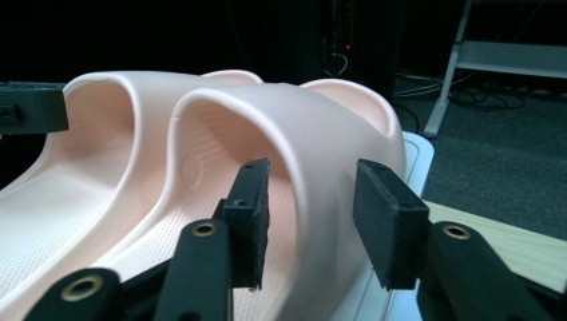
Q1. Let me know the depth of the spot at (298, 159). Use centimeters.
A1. about 8.5 centimeters

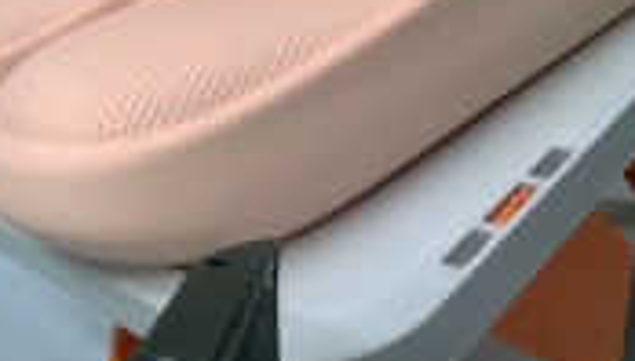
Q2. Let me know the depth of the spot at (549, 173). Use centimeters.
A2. about 14.3 centimeters

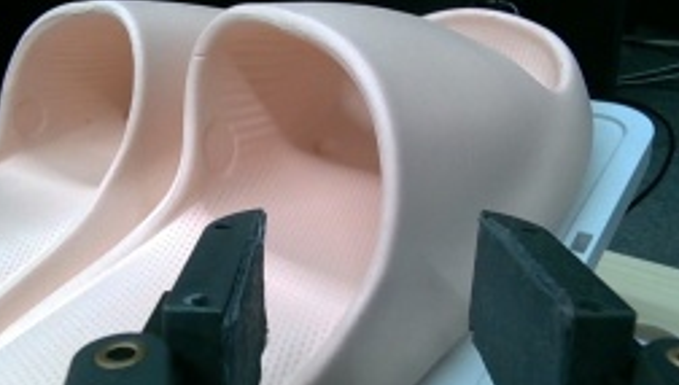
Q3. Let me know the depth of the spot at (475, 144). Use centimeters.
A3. about 15.4 centimeters

